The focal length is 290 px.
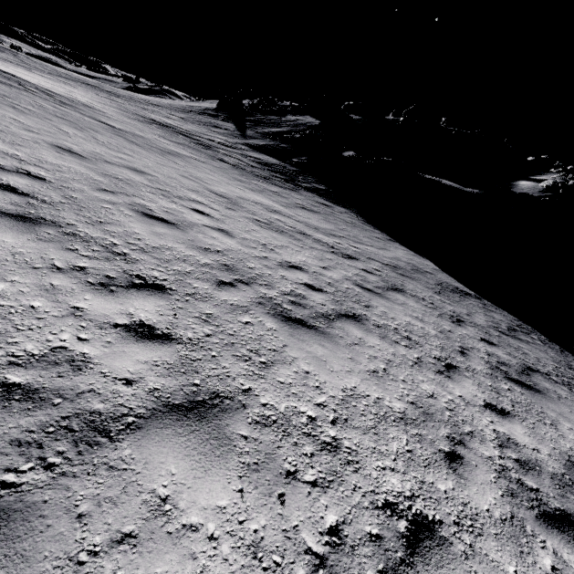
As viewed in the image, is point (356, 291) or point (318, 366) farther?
point (356, 291)

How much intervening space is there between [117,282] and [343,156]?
26844 mm

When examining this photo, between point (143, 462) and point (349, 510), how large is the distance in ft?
5.67

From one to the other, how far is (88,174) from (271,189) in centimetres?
1071

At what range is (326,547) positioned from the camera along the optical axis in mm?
2139

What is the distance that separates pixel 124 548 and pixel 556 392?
951 cm

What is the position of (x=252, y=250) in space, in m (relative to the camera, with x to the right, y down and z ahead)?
(-0.87, -0.92, 7.37)

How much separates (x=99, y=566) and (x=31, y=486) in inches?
24.9

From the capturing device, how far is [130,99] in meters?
32.2

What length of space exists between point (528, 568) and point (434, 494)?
895 millimetres

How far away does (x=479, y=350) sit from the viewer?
7.73 m

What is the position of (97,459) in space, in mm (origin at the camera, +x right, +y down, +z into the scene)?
(-1325, 1204, 2027)

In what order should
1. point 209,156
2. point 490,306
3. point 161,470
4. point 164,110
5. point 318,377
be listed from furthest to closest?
point 164,110
point 209,156
point 490,306
point 318,377
point 161,470

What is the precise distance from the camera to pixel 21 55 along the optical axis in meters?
37.4

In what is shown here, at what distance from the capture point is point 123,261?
4471 mm

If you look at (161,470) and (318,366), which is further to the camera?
(318,366)

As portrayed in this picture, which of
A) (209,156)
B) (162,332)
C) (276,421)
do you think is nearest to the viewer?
(276,421)

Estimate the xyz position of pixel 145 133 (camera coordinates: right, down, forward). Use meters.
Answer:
(-8.20, -8.89, 16.94)

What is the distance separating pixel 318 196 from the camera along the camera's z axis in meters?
19.6

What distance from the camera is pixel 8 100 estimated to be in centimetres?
1028

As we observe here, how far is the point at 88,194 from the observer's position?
20.2 ft

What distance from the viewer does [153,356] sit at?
307 cm

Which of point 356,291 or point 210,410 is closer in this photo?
point 210,410
